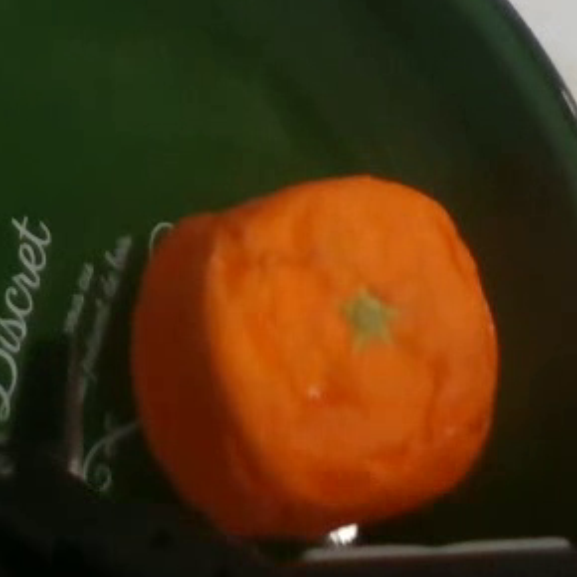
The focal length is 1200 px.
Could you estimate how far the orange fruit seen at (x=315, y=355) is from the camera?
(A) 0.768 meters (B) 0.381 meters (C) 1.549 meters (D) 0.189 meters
D
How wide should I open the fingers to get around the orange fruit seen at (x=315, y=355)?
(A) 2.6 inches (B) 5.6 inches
A
